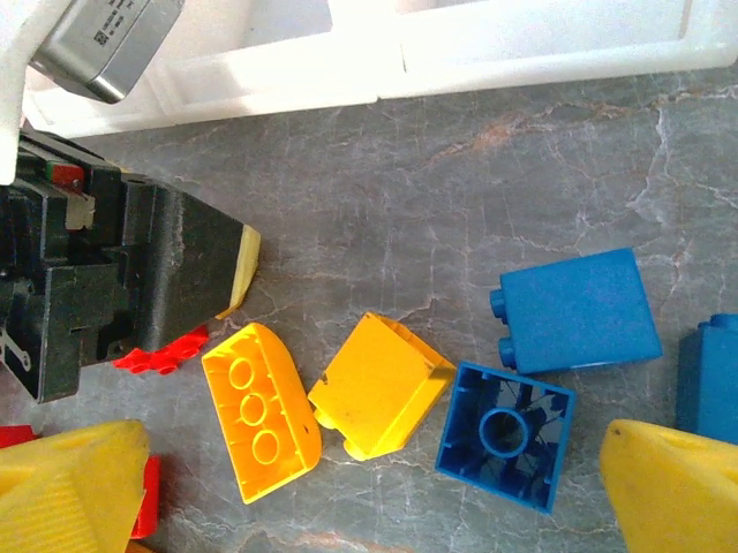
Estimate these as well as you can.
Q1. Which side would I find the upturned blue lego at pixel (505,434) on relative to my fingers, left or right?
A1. right

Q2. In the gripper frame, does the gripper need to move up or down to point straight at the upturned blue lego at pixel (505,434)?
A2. down

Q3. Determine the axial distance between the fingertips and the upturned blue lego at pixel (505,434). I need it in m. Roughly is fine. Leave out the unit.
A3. 0.03

